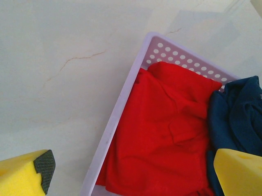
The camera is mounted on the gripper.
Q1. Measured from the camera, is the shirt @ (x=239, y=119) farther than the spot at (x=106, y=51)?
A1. nope

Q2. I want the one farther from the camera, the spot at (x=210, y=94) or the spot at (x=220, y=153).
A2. The spot at (x=210, y=94) is the more distant one.

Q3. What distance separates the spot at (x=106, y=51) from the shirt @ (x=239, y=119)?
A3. Roughly 25.5 centimetres in a straight line.

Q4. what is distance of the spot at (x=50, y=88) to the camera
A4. Approximately 25.1 centimetres.

